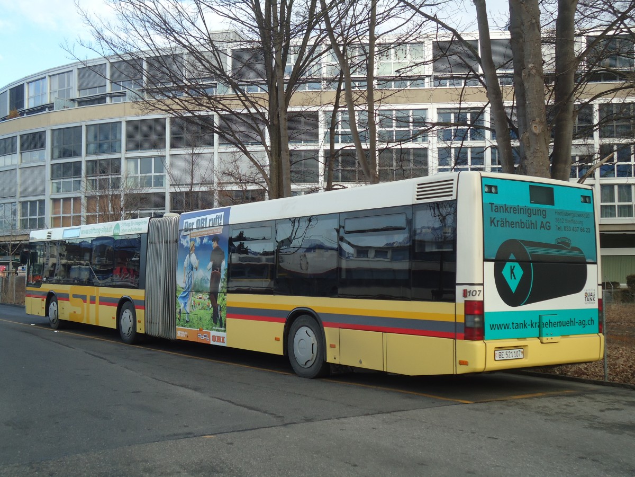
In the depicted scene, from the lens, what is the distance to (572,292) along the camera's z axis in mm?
8695

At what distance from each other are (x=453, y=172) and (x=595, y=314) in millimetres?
2952

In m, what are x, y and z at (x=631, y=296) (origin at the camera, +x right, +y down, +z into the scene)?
(11.80, 2.18, 24.27)

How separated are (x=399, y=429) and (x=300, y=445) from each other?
3.72 ft

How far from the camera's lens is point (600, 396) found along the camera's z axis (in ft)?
27.8

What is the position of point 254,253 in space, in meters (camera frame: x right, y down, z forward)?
(-1.15, 0.26, 11.74)

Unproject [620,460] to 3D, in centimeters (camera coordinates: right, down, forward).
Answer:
(250, 183, 533)

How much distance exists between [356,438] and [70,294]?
47.2 ft

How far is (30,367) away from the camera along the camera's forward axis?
11.3 m

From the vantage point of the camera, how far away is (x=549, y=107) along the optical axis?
13.7m

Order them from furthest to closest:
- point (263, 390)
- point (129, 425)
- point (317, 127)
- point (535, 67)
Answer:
point (317, 127)
point (535, 67)
point (263, 390)
point (129, 425)

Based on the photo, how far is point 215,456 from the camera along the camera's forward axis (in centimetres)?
552

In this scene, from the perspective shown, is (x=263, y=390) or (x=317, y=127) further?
(x=317, y=127)

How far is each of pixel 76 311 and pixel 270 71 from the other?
858 cm

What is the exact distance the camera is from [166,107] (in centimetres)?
1822

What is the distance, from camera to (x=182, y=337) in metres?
13.7

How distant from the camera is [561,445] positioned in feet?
19.0

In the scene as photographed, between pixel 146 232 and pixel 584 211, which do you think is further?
pixel 146 232

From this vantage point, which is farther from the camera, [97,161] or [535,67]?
[97,161]

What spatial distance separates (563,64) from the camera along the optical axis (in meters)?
11.8

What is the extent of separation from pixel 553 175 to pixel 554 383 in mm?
3961

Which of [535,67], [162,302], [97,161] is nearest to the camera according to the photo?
[535,67]

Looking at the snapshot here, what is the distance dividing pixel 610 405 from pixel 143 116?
40.8 m
